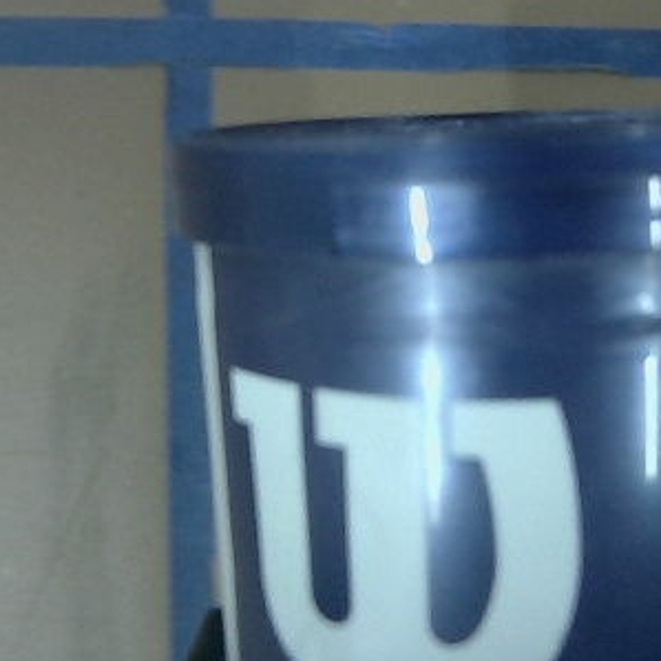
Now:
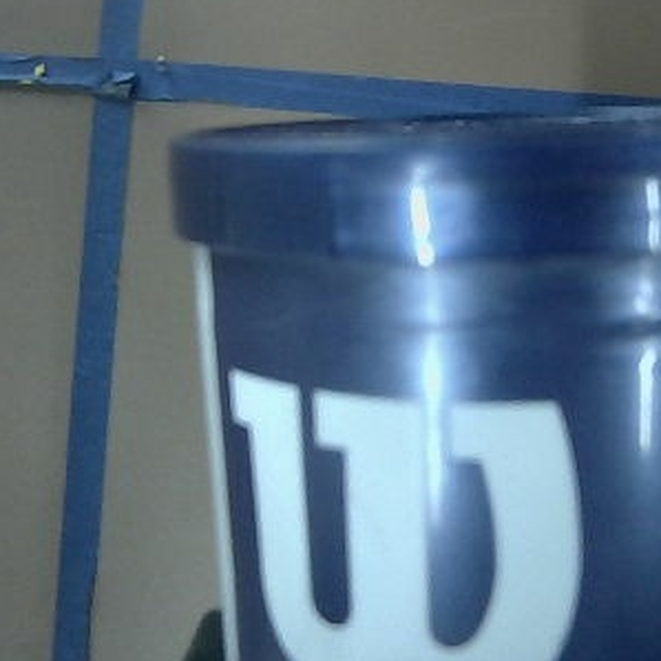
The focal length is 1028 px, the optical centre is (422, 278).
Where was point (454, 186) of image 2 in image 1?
moved
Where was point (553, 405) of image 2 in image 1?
moved
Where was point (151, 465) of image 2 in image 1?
out of view
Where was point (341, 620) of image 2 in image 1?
moved
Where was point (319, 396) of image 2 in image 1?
moved
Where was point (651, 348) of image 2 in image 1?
moved
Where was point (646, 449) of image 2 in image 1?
moved
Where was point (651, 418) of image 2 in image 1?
moved
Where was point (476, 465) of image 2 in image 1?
moved
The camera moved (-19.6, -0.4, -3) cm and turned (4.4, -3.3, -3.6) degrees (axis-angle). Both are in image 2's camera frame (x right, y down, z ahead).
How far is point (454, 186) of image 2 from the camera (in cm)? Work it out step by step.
Match in image 1: it moved, so can't triangulate
Depth: about 10.7 cm
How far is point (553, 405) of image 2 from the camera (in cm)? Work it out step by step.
Match in image 1: it moved, so can't triangulate
Depth: about 10.7 cm
